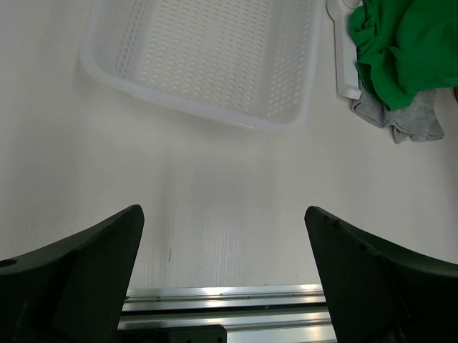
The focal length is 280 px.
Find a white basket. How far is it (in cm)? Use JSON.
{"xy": [234, 61], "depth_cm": 43.5}
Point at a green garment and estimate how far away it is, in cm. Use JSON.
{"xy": [406, 38], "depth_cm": 46.5}
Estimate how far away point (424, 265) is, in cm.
6.9
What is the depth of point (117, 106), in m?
0.38
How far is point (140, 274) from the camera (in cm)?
35.2
